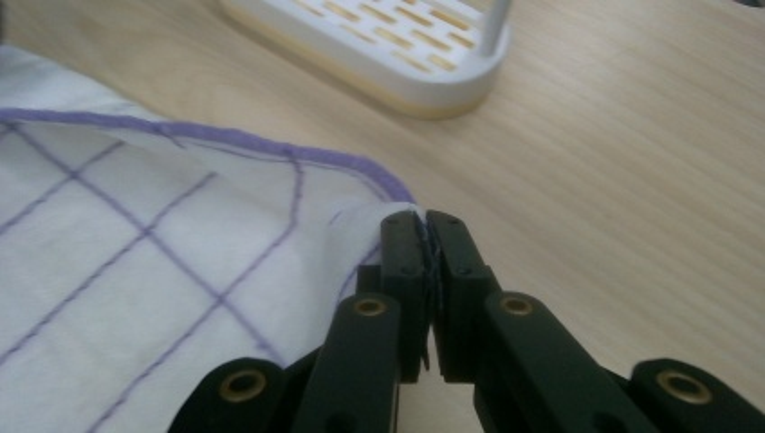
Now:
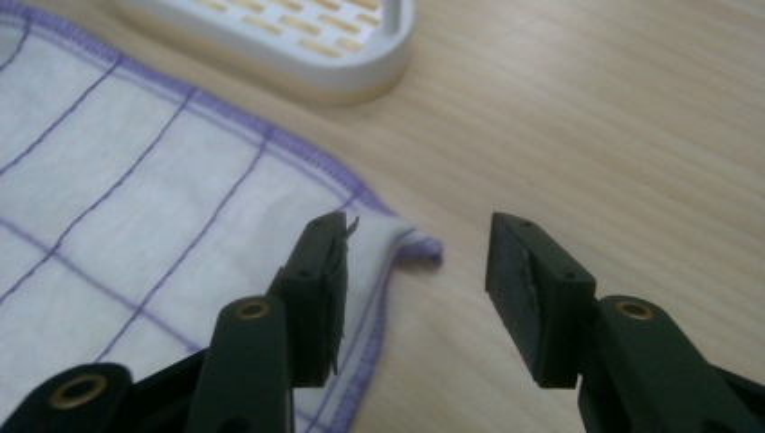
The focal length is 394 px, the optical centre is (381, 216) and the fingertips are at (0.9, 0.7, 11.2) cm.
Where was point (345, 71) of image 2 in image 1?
[435, 87]
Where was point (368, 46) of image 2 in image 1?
[462, 66]
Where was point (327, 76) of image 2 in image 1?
[416, 90]
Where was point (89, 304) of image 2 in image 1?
[176, 286]
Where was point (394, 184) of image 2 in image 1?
[474, 202]
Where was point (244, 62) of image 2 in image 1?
[335, 67]
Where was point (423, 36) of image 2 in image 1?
[507, 60]
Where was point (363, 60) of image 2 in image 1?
[455, 79]
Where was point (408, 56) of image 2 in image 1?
[495, 79]
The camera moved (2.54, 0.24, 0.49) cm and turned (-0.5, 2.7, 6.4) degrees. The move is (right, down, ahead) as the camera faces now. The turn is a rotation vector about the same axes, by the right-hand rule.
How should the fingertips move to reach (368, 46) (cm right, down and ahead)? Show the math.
Same point in image 1: (462, 66)
Lens distortion: small
Corrected for the turn = (462, 66) rotated by (0.5, -2.7, -6.4) degrees = (426, 56)
Disparity in x = 426 - 368 = 58 px
Pixels from centre = 426 - 381 = 45 px
Depth = (focal length × move right - pixels from centre × move ahead) / disparity = (394 × 2.54 - 45 × 0.49) / 58 = (1000.76 - 22.05) / 58 = 978.71 / 58 = 16.9 cm
Right of the camera = (x - centre x) × depth / focal length = (368 - 381) × 16.9 / 394 = -0.6 cm
Down from the camera = (y - centre y) × depth / focal length = (46 - 216) × 16.9 / 394 = -7.3 cm
Offset = (right, down, depth) - fingertips = (-0.6, -7.3, 16.9) - (0.9, 0.7, 11.2) = (-1.5, -8.0, 5.7) cm
Between the fingers? no
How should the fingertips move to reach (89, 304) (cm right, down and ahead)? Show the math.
Same point in image 1: (176, 286)
Lens distortion: small
Corrected for the turn = (176, 286) rotated by (0.5, -2.7, -6.4) degrees = (161, 308)
Disparity in x = 161 - 89 = 72 px
Pixels from centre = 161 - 381 = -220 px
Depth = (focal length × move right - pixels from centre × move ahead) / disparity = (394 × 2.54 - (-220) × 0.49) / 72 = (1000.76 - (-107.8)) / 72 = 1108.56 / 72 = 15.4 cm
Right of the camera ≈ -11.6 cm
Down from the camera ≈ 3.5 cm
Offset = (right, down, depth) - fingertips = (-11.6, 3.5, 15.4) - (0.9, 0.7, 11.2) = (-12.5, 2.8, 4.2) cm
Between the fingers? no
